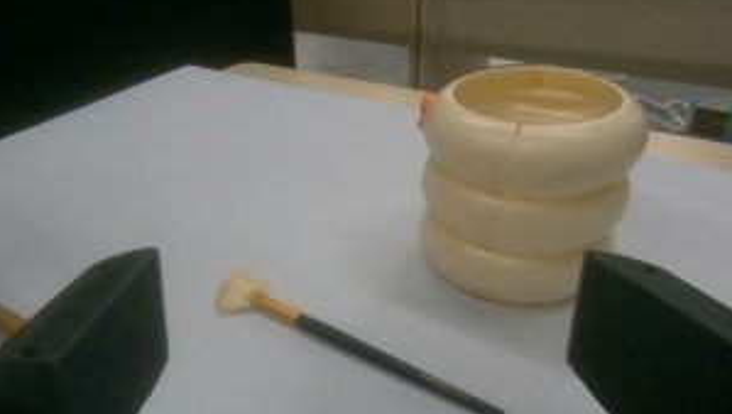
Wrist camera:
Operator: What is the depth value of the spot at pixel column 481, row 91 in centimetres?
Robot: 30.6 centimetres.
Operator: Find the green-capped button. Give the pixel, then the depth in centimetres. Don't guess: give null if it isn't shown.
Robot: null
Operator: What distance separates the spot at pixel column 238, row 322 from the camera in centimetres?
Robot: 28.1 centimetres.
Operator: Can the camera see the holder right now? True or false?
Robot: True.
